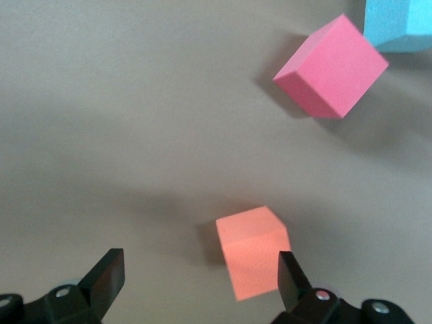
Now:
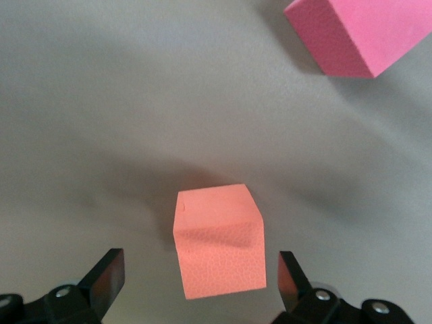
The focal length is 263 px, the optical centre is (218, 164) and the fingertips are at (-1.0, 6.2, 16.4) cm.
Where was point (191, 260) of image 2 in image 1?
[237, 267]
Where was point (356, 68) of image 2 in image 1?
[329, 113]
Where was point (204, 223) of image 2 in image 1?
[242, 237]
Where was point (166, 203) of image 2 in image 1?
[210, 229]
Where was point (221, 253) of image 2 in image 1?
[258, 259]
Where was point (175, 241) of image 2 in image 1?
[224, 253]
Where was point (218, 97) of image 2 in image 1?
[236, 144]
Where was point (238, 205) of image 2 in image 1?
[265, 221]
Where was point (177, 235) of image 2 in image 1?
[225, 248]
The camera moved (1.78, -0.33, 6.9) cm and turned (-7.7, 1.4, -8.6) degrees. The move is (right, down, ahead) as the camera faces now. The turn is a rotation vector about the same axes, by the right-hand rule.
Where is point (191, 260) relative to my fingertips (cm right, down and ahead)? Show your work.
Match in image 1: (237, 267)
Lens distortion: small
Without the rotation = (237, 267) rotated by (7.7, -1.4, 8.6) degrees = (218, 229)
Parallax in y = 229 - 260 = -31 px
Pixels from centre = 229 - 164 = 65 px
Depth = (focal length * move down - pixels from centre * move ahead) / parallax = (263 * (-0.33) - 65 * 6.9) / (-31) = (-86.79 - 448.5) / (-31) = -535.29 / (-31) = 17.3 cm
Right of the camera = (x - centre x) * depth / focal length = (191 - 218) * 17.3 / 263 = -1.8 cm
Down from the camera = (y - centre y) * depth / focal length = (260 - 164) * 17.3 / 263 = 6.3 cm
From the fingertips = (right, down, depth) - fingertips = (-1.8, 6.3, 17.3) - (-1.0, 6.2, 16.4) = (-0.8, 0.1, 0.9) cm
Between the fingers? maybe
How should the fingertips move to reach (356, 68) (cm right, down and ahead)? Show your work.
Match in image 1: (329, 113)
Lens distortion: small
Without the rotation = (329, 113) rotated by (7.7, -1.4, 8.6) degrees = (334, 93)
Parallax in y = 93 - 68 = 25 px
Pixels from centre = 93 - 164 = -71 px
Depth = (focal length * move down - pixels from centre * move ahead) / parallax = (263 * (-0.33) - (-71) * 6.9) / 25 = (-86.79 - (-489.9)) / 25 = 403.11 / 25 = 16.1 cm
Right of the camera: about 8.6 cm
Down from the camera: about -6.0 cm
From the fingertips = (right, down, depth) - fingertips = (8.6, -6.0, 16.1) - (-1.0, 6.2, 16.4) = (9.6, -12.2, -0.3) cm
Between the fingers? no
